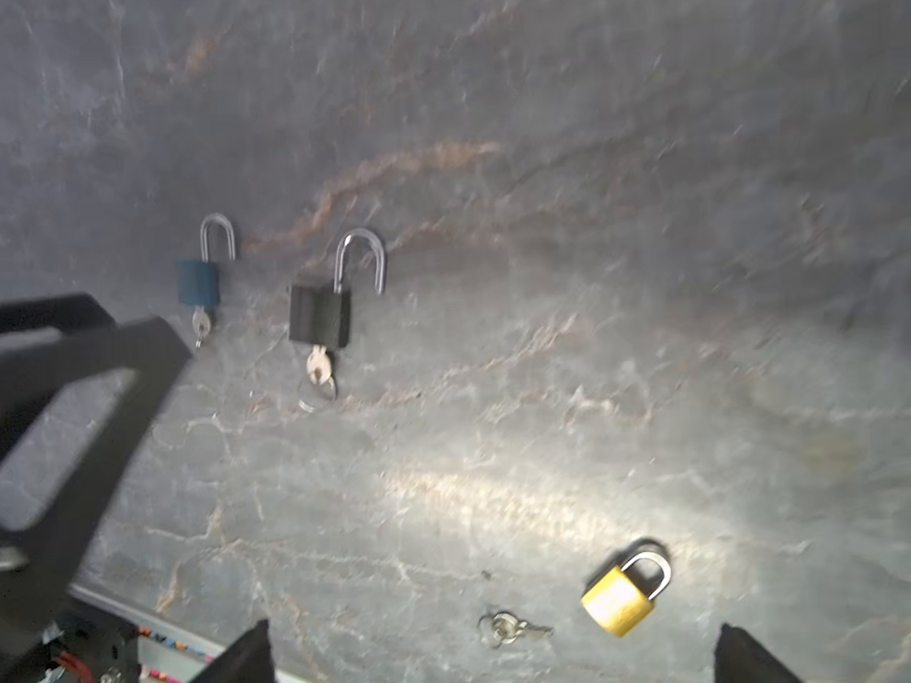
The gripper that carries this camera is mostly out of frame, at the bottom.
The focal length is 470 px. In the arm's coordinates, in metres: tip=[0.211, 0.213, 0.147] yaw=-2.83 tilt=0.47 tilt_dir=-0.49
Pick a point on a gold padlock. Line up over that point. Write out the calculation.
Gold padlock: at (618, 599)
Going straight down, the gripper lands at: (585, 456)
Error right in the picture ≈ 0.018 m
Error up in the picture ≈ -0.059 m
Picture right, in the arm's axes = (cos(yaw), sin(yaw)) = (cos(-2.83), sin(-2.83)) = (-0.952, -0.307)
Picture up, in the arm's axes = (-sin(yaw), cos(yaw)) = (0.307, -0.952)
Move = error right × picture right + error up × picture up = 0.018 × (-0.952, -0.307) + (-0.059) × (0.307, -0.952) = (-0.035, 0.051) m
New position = tip + move = (0.211, 0.213) + (-0.035, 0.051) = (0.176, 0.264) m
Length of the move = √((-0.035)² + 0.051²) = 0.062 m
Lined up before moving (within 0.02 m)? 0.062 ≥ 0.02, so no
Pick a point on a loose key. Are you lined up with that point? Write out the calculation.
Loose key: at (505, 627)
Going straight down, the gripper lands at: (585, 456)
Error right in the picture ≈ -0.040 m
Error up in the picture ≈ -0.091 m
Picture right, in the arm's axes = (cos(yaw), sin(yaw)) = (cos(-2.83), sin(-2.83)) = (-0.952, -0.307)
Picture up, in the arm's axes = (-sin(yaw), cos(yaw)) = (0.307, -0.952)
Move = error right × picture right + error up × picture up = -0.040 × (-0.952, -0.307) + (-0.091) × (0.307, -0.952) = (0.010, 0.099) m
New position = tip + move = (0.211, 0.213) + (0.010, 0.099) = (0.221, 0.312) m
Length of the move = √(0.010² + 0.099²) = 0.100 m
Lined up (within 0.02 m)? 0.100 ≥ 0.02, so no
